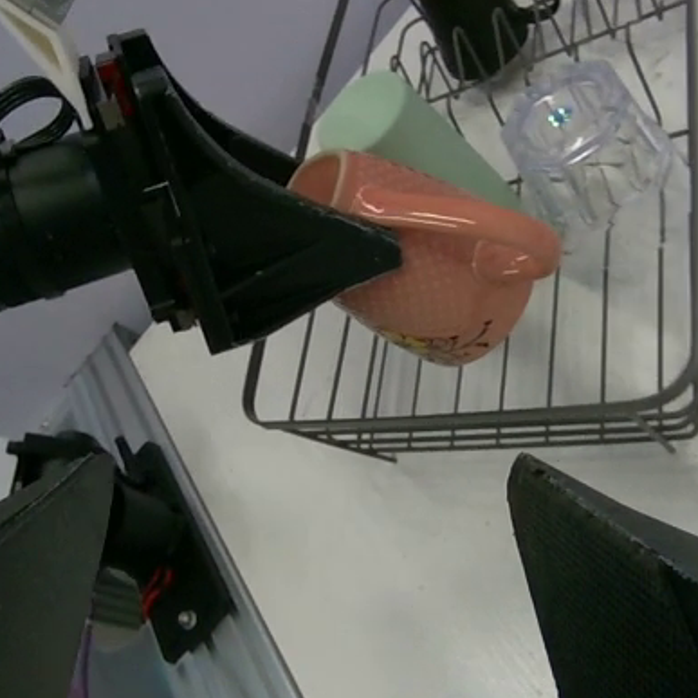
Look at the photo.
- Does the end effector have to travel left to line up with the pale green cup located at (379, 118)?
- no
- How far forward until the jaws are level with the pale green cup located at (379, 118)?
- Around 27.4cm to go.
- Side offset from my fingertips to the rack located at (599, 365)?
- 16.9cm to the right, more or less.
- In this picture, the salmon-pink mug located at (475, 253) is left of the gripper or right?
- My answer: right.
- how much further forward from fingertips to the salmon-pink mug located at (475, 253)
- 13.3cm forward.
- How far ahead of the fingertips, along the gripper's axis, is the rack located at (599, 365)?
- Looks like 18.6cm.
